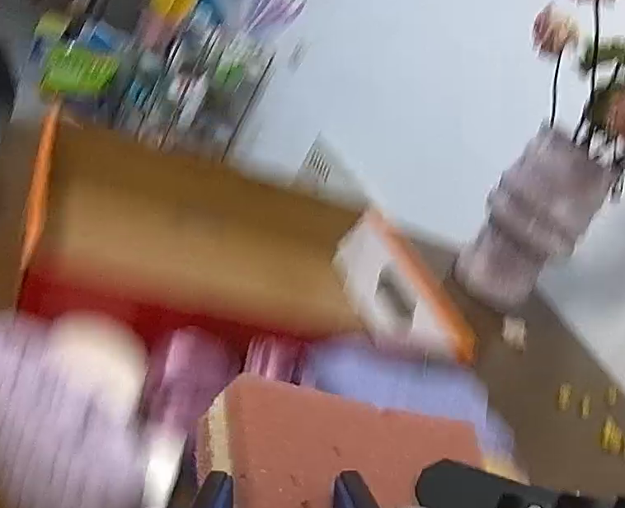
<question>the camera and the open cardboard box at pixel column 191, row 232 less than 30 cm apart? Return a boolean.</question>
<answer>false</answer>
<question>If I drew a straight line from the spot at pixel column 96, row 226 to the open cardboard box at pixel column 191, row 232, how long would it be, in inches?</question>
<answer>3.6 in</answer>
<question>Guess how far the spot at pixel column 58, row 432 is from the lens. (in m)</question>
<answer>0.232 m</answer>
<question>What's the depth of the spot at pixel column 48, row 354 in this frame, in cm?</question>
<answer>25.9 cm</answer>
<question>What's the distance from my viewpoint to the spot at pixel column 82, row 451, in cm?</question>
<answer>23.3 cm</answer>
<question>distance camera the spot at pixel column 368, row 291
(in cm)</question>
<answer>58.9 cm</answer>
